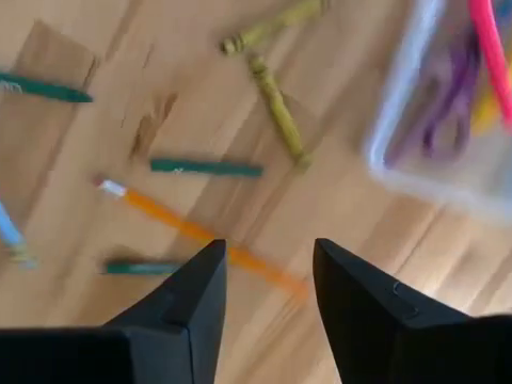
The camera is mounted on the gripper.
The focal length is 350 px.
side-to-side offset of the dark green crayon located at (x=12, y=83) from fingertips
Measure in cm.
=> left: 14.1 centimetres
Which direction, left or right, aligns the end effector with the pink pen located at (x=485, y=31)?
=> right
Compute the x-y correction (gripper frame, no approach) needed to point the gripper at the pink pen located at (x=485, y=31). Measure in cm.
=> right: 15.3 centimetres, then up: 7.6 centimetres
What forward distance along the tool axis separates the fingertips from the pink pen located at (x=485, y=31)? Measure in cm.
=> 15.3 centimetres
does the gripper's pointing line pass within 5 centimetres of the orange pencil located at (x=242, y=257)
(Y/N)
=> N
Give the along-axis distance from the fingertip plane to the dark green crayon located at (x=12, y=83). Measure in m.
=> 0.111 metres
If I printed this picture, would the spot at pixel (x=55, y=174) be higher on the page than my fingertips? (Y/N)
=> Y
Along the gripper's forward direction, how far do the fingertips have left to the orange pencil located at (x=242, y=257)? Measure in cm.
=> 12.6 centimetres
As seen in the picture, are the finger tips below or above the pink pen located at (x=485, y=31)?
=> below
